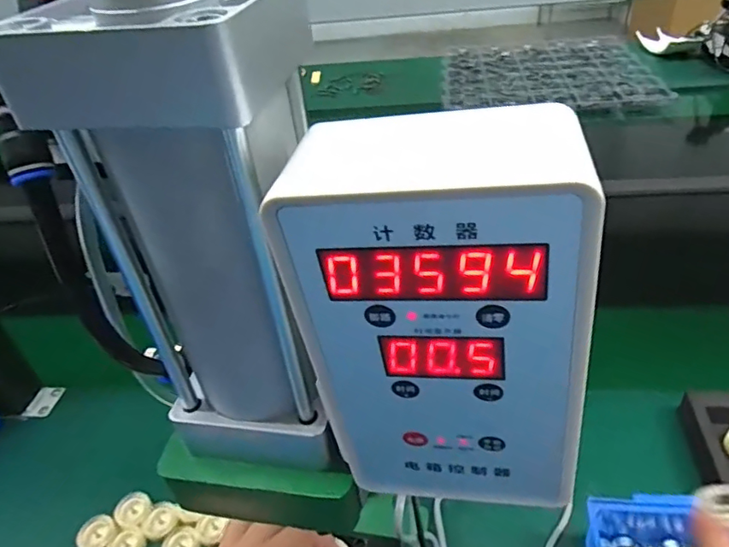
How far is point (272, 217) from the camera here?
0.488ft

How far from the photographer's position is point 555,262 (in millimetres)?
140

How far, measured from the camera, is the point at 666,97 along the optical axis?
1.104 m

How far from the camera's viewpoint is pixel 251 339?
219mm

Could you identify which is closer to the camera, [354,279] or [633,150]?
[354,279]

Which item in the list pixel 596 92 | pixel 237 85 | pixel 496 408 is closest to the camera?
pixel 237 85

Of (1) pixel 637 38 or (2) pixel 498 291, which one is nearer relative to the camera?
(2) pixel 498 291

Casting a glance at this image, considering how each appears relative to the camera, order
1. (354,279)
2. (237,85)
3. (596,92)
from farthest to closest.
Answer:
1. (596,92)
2. (354,279)
3. (237,85)

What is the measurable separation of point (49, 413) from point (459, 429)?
605 mm

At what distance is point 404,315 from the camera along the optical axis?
165 millimetres

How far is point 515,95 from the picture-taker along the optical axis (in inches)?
48.79

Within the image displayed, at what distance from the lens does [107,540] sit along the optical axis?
50.4 centimetres

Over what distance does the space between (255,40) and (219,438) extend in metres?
0.190

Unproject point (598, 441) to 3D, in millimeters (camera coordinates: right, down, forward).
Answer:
(248, 176, 570)

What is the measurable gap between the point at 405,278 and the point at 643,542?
1.358 feet

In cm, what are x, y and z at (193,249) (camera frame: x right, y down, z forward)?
(-6.1, -0.9, 19.1)

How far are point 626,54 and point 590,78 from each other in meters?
0.179

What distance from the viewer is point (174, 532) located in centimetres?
49.8

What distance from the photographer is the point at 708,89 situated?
1.252m

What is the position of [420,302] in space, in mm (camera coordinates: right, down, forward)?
(17, 9, 161)

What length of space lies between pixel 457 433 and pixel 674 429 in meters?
0.450

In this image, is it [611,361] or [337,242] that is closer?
[337,242]

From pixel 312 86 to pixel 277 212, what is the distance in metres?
1.392
